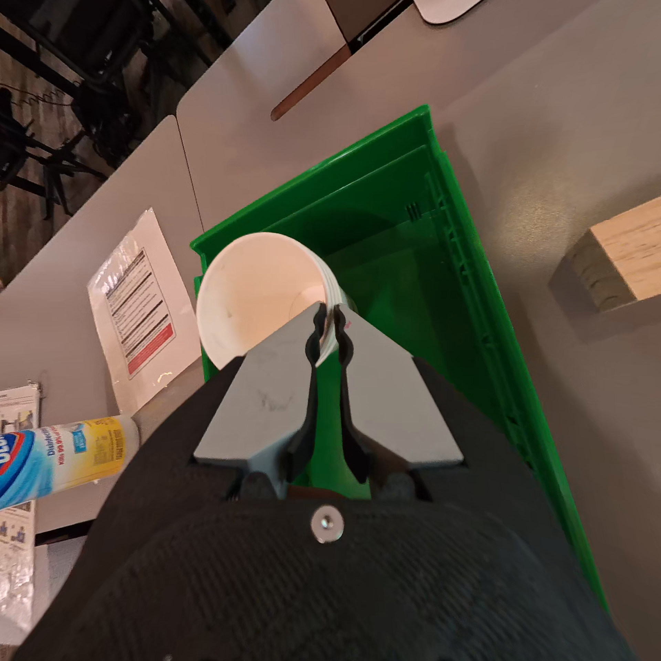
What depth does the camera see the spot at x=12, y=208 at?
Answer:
2847 mm
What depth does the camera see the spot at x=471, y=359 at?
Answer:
230 mm
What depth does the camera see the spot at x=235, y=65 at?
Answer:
400 mm
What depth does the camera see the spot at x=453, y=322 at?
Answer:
239 mm
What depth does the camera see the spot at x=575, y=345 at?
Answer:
205 mm
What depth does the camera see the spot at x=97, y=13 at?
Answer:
1248 mm
